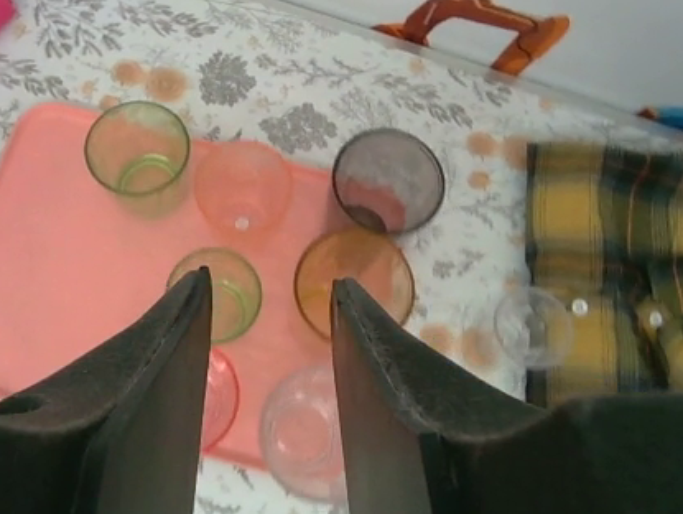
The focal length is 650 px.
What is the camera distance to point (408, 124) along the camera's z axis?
648 mm

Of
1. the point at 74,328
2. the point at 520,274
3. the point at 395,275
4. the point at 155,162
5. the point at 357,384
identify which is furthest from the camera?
the point at 520,274

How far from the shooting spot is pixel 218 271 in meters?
0.50

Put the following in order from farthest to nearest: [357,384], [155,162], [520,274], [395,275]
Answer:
[520,274]
[155,162]
[395,275]
[357,384]

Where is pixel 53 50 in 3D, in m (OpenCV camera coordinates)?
(-0.289, -0.207, 0.609)

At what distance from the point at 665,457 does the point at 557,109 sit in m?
0.70

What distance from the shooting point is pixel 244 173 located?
0.59 m

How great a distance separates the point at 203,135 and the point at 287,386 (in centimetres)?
24.8

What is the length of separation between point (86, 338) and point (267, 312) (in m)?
0.16

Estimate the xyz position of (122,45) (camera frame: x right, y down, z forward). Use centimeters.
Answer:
(-22.1, -21.4, 62.2)

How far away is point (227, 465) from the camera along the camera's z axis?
53.6 cm

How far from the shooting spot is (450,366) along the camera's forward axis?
0.314ft

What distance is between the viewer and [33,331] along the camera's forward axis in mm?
534

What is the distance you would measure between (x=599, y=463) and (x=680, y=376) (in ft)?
2.02

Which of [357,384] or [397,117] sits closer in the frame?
[357,384]

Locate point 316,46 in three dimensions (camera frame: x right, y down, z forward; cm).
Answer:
(-2.6, -21.7, 65.6)

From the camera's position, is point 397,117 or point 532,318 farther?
point 397,117

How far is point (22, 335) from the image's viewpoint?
532 mm

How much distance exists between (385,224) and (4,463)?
42.8cm

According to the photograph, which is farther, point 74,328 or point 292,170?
point 292,170

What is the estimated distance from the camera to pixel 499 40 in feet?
2.18

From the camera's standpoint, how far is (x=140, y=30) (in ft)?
2.07

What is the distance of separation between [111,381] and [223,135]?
55.3 centimetres
